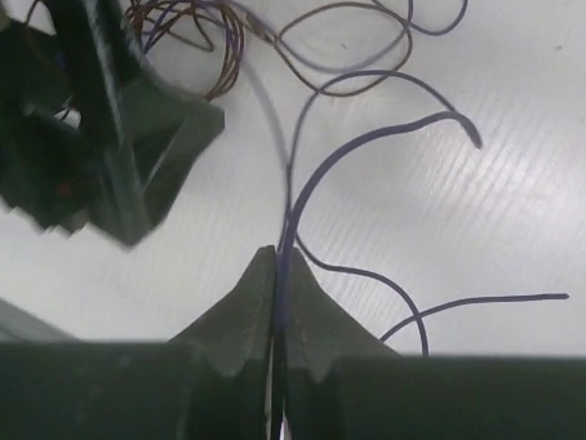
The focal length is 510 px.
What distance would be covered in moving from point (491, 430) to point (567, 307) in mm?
266

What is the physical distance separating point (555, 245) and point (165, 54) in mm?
230

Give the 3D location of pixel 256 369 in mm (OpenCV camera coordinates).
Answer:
(-5, 19, 63)

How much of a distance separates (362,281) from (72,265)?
178 mm

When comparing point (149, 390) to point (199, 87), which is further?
point (199, 87)

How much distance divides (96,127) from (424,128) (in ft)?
0.535

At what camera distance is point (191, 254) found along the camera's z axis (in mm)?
293

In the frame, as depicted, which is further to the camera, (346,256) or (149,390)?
(346,256)

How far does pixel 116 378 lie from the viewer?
32 mm

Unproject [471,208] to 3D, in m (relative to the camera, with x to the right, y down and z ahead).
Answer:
(0.092, -0.006, 0.259)

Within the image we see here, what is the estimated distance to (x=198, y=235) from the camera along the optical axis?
0.290 meters

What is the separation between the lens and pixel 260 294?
0.338 feet

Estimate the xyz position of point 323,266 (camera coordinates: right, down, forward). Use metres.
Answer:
(0.017, 0.025, 0.279)

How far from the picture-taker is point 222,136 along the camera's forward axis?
0.275m

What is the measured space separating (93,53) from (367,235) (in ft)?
0.562

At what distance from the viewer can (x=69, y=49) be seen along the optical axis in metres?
0.149

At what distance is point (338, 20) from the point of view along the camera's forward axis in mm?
253

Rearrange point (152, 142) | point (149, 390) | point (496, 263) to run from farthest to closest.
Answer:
1. point (496, 263)
2. point (152, 142)
3. point (149, 390)

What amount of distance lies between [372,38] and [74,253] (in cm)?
21.7

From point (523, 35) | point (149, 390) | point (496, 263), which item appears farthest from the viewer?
point (496, 263)

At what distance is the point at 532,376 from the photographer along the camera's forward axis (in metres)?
0.032

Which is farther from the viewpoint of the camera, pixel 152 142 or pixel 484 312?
pixel 484 312

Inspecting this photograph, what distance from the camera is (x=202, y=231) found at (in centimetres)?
28.9
